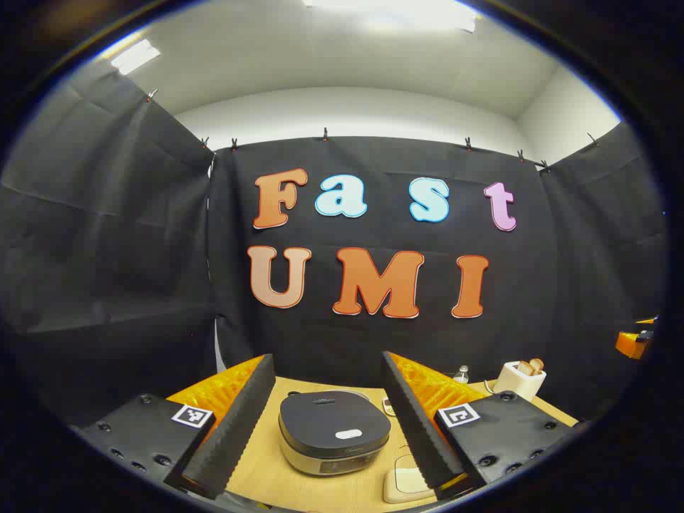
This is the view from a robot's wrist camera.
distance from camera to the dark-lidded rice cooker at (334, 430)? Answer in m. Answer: About 0.324 meters.
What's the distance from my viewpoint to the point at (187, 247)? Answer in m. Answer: About 0.893 meters.
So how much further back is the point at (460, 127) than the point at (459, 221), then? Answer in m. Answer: About 0.275 meters.
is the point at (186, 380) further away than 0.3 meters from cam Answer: Yes.
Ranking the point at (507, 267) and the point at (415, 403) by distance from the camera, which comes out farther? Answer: The point at (507, 267).
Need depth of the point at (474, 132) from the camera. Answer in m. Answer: About 1.153 meters.
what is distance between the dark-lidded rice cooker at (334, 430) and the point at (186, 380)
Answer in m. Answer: About 0.824 meters.
